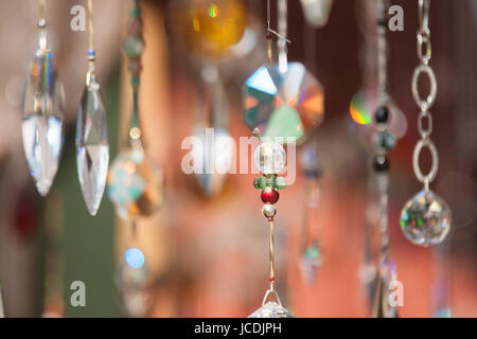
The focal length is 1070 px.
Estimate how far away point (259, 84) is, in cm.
41.4
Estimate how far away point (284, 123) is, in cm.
42.1
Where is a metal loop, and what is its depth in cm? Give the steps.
Position in the image: (434, 157)
Endpoints: (425, 139), (426, 185)
Span in pixels = sqrt((426 - 425)^2 + (185 - 139)^2) = 46 px
True span: about 1.9 cm
Depth = focal length * true span / span in pixels = 1070 * 1.9 / 46 = 44.2 cm
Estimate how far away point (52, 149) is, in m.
0.424
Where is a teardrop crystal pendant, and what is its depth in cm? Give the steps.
Position in the image: (42, 120)
Endpoints: (42, 37), (42, 194)
Span in pixels = 194 - 37 = 157 px
True span: about 6.2 cm
Depth = focal length * true span / span in pixels = 1070 * 6.2 / 157 = 42.3 cm
